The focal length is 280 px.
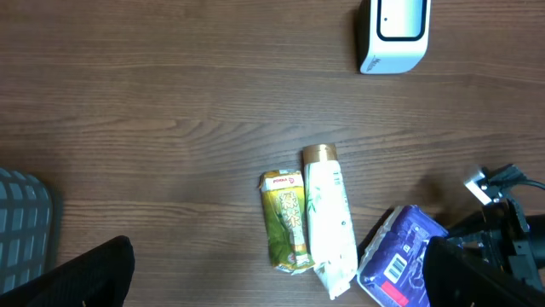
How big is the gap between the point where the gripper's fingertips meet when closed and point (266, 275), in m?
0.332

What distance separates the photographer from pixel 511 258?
0.296 m

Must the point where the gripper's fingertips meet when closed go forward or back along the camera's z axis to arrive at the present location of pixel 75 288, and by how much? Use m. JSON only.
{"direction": "back", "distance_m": 0.027}

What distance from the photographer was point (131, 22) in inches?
17.24

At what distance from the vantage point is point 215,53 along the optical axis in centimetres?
44.1

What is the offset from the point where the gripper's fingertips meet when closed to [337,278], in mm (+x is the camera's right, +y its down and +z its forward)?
(83, 127, 261)

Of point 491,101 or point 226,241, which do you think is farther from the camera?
point 491,101

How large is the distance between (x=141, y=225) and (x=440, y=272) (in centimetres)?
39.9

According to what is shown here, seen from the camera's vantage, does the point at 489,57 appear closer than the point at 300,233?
No

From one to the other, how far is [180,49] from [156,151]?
0.166 meters

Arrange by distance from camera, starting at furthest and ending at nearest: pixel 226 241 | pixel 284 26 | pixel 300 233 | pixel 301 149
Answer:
pixel 284 26 → pixel 301 149 → pixel 226 241 → pixel 300 233

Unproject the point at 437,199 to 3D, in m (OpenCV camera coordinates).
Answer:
(0.257, 0.072, 0.432)

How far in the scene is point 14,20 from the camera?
424 millimetres

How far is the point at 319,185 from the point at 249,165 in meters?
0.110

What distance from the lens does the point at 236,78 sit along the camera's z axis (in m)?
0.437

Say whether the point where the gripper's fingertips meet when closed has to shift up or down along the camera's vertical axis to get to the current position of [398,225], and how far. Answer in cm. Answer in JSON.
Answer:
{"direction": "down", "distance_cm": 6.1}

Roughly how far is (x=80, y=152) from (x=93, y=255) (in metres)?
0.402

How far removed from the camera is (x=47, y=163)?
0.396 m

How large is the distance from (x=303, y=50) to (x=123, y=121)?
0.302 meters

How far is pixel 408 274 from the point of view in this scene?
35.3 centimetres

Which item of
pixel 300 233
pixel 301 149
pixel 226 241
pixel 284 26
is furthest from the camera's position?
pixel 284 26

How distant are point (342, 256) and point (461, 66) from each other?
1.253 ft

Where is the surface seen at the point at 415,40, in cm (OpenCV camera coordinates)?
(20.6, -16.5, 39.8)

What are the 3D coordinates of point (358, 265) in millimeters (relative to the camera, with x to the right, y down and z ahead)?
(120, 157, 389)

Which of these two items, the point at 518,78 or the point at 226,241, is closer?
the point at 226,241

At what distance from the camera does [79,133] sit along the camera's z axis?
0.406m

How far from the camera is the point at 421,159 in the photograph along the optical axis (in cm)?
44.0
